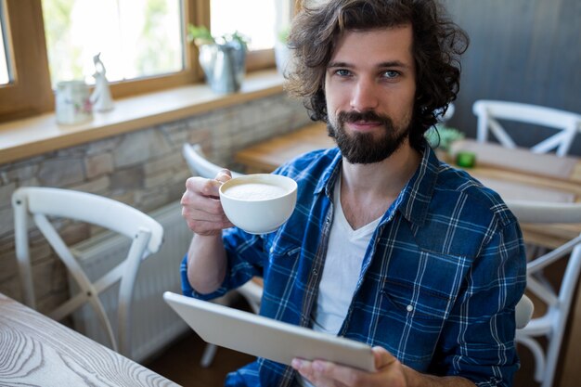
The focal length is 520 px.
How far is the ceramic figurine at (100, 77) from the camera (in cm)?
175.0
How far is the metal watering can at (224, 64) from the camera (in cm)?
211.7
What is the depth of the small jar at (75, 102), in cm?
162.0
